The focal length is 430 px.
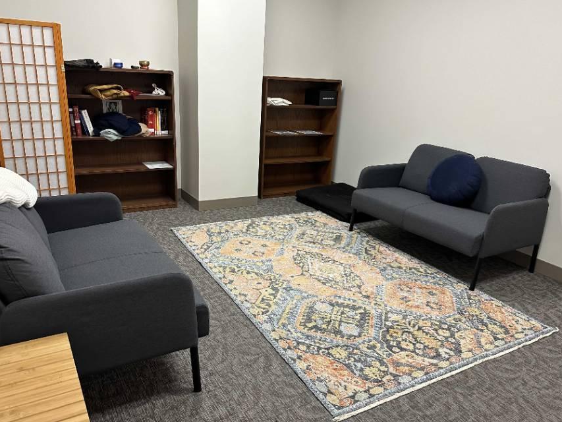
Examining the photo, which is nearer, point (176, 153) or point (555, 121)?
point (555, 121)

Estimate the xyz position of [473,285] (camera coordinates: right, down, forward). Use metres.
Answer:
(1.28, 0.49, 2.86)

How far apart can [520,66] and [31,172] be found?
3.78 metres

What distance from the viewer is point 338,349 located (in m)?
2.16

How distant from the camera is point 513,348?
7.42ft

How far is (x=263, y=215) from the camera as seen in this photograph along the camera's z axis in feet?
13.5

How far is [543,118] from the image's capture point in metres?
3.07

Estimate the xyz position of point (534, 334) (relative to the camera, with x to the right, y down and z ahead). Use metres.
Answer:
(1.41, 0.69, 2.40)

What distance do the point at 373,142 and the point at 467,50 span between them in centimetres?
131

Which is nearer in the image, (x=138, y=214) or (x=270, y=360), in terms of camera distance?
(x=270, y=360)

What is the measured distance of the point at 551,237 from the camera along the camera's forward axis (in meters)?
3.12

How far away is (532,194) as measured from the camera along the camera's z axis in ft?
9.91

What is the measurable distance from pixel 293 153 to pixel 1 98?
2.98 meters

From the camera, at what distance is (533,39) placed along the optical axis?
3.09 metres

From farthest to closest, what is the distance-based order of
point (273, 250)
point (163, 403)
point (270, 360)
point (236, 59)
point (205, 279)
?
point (236, 59) → point (273, 250) → point (205, 279) → point (270, 360) → point (163, 403)

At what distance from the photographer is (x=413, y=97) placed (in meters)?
4.07

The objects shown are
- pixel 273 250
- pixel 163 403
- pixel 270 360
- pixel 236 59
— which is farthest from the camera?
pixel 236 59

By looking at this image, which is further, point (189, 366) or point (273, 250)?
point (273, 250)

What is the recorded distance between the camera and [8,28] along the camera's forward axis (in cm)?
294

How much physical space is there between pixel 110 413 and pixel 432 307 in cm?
186

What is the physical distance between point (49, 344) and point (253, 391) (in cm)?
87

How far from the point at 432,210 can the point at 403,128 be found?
50.8 inches

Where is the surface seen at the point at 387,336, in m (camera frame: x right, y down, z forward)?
(0.56, 0.67, 2.29)
